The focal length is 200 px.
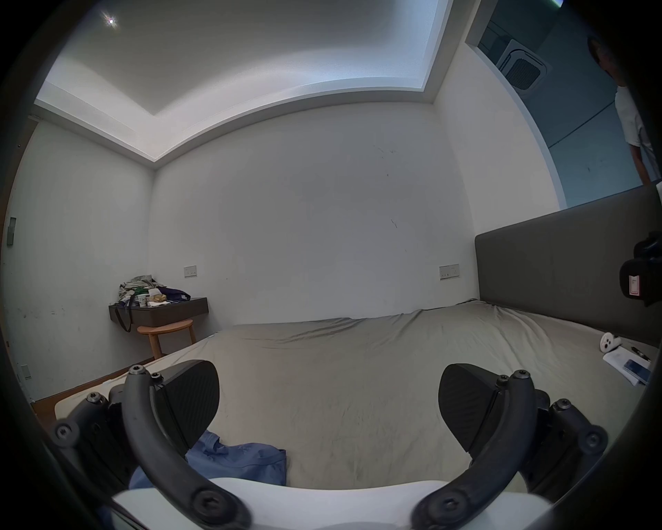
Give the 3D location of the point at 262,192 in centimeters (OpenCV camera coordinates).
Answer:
(-56.4, -60.3, 146.9)

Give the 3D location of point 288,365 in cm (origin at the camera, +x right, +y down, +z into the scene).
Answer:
(-17.4, 40.6, 72.2)

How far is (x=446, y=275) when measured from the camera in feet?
4.294

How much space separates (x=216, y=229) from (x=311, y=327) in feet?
3.822

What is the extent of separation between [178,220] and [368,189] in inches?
72.12

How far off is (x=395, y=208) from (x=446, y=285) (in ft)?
2.263

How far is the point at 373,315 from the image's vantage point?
4.477 ft

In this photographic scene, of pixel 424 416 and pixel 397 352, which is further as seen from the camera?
pixel 397 352

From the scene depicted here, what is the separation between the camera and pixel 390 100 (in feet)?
4.453

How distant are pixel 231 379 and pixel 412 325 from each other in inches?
37.50

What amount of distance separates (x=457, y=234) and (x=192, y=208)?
7.692 ft

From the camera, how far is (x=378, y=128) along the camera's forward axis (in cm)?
137.8

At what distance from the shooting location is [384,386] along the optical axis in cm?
50.9

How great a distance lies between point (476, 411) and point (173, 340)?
182.4cm

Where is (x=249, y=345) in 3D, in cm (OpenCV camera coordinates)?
(-45.8, 44.0, 97.9)

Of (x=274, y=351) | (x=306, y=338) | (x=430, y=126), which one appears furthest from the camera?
(x=430, y=126)

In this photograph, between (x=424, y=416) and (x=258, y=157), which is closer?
(x=424, y=416)

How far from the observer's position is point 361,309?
1375 millimetres

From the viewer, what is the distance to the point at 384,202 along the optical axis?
1.368 metres

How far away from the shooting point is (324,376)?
618 mm

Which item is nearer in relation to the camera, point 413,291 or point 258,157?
point 413,291

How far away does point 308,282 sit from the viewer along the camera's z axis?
4.652ft

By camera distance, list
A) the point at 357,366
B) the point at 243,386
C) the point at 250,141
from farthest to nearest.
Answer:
the point at 250,141 > the point at 357,366 > the point at 243,386
